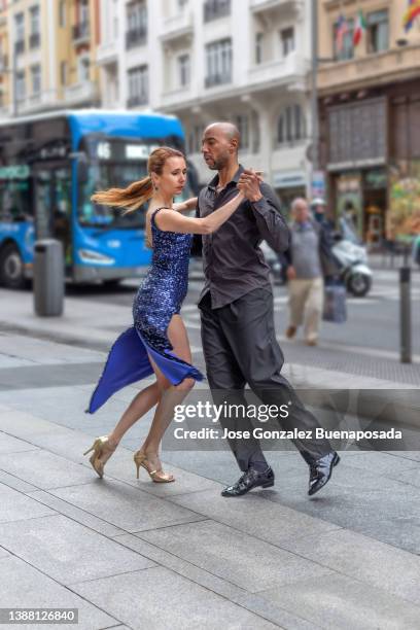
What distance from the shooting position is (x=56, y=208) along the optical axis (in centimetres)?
1842

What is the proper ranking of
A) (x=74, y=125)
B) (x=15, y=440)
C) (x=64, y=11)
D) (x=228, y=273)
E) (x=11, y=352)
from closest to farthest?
(x=228, y=273) < (x=15, y=440) < (x=11, y=352) < (x=74, y=125) < (x=64, y=11)

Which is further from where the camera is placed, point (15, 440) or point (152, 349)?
point (15, 440)

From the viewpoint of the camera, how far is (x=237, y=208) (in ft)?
15.4

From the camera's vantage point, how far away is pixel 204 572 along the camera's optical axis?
12.2ft

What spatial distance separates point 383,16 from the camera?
34.5 metres

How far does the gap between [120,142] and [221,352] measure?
13.7 m

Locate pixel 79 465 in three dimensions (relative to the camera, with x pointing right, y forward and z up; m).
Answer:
(-0.70, 5.34, -0.81)

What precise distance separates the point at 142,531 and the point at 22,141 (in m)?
16.2

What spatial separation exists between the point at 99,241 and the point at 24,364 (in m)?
9.09

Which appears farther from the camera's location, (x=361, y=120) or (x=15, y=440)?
(x=361, y=120)

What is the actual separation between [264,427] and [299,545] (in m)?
1.77

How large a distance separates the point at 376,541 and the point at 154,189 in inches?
78.7

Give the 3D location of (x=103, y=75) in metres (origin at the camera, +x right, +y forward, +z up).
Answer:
(-5.35, 49.75, 12.01)

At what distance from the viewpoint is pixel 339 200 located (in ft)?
122

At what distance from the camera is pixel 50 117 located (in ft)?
60.0

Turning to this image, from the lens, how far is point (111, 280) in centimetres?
2086

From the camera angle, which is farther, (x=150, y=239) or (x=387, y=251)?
(x=387, y=251)

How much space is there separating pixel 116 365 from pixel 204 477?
74cm

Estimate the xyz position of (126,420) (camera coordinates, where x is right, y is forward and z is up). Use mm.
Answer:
(-430, 5082, -541)

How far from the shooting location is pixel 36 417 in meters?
6.60

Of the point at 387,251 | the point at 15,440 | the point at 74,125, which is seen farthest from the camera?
the point at 387,251

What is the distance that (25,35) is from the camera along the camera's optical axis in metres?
57.6
